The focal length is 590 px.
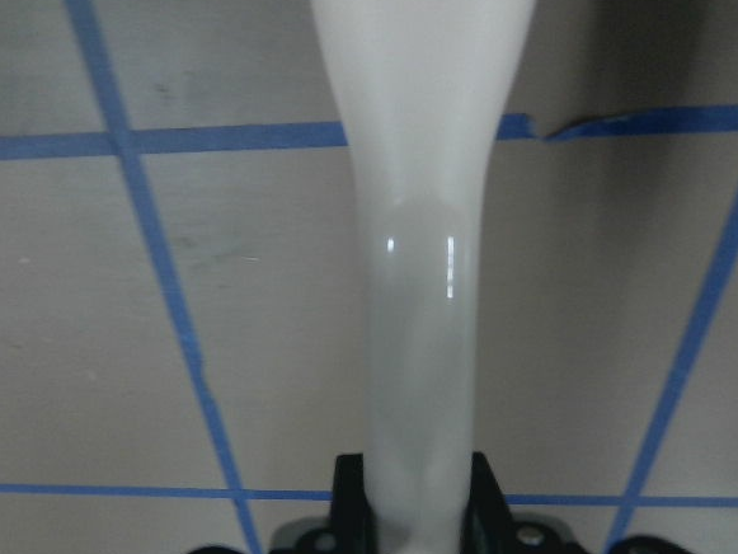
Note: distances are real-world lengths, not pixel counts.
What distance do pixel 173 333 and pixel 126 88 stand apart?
122 mm

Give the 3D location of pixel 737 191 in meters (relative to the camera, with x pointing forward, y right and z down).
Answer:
(0.222, 0.138, -0.032)

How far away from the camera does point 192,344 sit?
29.2 centimetres

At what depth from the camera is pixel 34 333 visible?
294 mm

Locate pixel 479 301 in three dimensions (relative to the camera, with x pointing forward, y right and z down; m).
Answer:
(0.263, 0.049, 0.011)

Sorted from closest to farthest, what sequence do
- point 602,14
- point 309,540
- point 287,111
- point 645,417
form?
point 309,540 → point 602,14 → point 287,111 → point 645,417

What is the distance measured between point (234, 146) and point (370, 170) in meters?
0.131

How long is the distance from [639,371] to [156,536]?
335 millimetres

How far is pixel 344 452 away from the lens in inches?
13.27

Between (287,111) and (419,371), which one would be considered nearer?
(419,371)

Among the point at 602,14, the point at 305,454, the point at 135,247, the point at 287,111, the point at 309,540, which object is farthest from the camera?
the point at 305,454

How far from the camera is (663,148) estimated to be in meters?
0.213

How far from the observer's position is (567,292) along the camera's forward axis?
0.257 metres

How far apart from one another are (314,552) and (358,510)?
19 mm

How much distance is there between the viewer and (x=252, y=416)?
32.2 cm

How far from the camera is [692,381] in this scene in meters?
0.284

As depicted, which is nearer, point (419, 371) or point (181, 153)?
point (419, 371)

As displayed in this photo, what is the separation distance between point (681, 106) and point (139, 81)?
0.626ft

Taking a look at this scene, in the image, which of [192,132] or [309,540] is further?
[192,132]

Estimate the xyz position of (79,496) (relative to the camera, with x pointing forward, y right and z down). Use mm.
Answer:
(385, -190, 144)

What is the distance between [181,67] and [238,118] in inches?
1.01

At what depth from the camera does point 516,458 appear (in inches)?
12.97

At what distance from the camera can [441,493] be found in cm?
12.5
